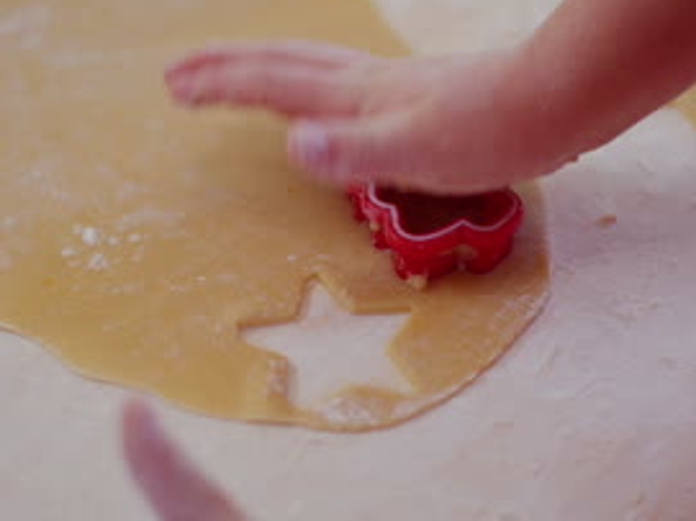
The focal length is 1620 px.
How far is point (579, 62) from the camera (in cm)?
45.2
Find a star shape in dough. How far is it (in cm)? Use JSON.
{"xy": [332, 347], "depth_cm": 48.9}
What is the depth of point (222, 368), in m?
0.481
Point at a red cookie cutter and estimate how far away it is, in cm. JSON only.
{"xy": [437, 229], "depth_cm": 50.2}
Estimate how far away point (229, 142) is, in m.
0.544
